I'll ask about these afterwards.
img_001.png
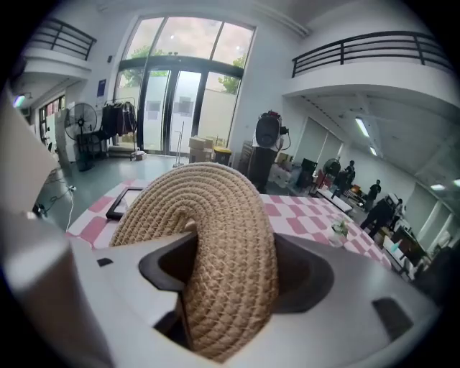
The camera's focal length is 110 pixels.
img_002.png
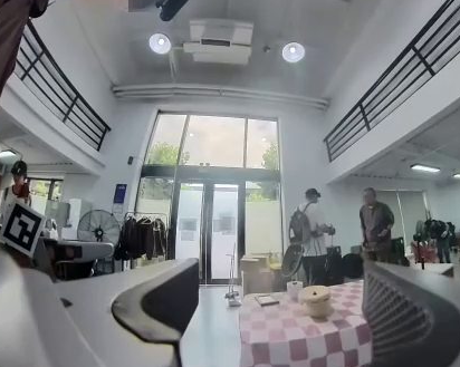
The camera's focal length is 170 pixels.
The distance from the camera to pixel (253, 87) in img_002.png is 4.44 metres.
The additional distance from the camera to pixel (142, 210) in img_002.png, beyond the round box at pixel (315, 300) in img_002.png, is 3.51 metres.
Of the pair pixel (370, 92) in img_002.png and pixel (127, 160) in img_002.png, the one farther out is pixel (127, 160) in img_002.png.
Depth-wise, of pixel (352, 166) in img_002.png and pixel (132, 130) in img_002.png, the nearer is pixel (352, 166) in img_002.png.
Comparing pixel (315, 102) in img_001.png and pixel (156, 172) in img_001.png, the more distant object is pixel (315, 102) in img_001.png.
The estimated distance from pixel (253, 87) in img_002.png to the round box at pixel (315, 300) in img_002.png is 5.07 metres.
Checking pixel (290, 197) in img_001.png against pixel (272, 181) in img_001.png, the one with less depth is pixel (290, 197) in img_001.png.
